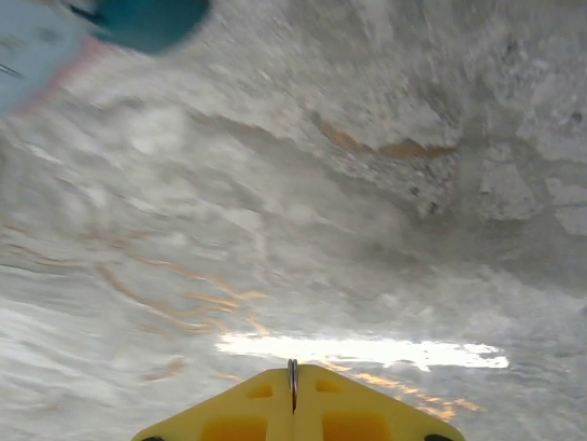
The estimated depth of the padlock at <153, 12> from the camera is 0.110 metres.
The estimated depth of the spot at pixel <448, 146> from the camera is 0.110 metres.
The estimated depth of the spot at pixel <569, 159> from the camera is 0.101 metres.
The estimated depth of the spot at pixel <103, 207> from the camera is 0.155 metres.
